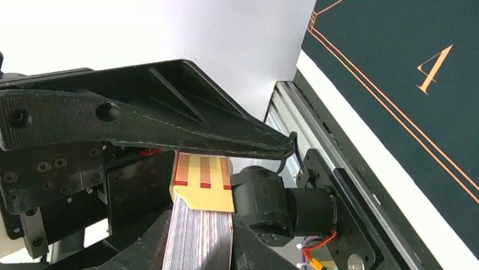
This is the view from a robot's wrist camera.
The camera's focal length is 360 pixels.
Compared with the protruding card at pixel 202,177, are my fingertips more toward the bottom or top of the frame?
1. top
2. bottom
2
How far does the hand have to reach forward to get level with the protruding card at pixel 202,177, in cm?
0.6 cm.
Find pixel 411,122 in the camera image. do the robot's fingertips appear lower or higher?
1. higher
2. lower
2
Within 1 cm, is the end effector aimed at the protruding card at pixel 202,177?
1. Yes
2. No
2
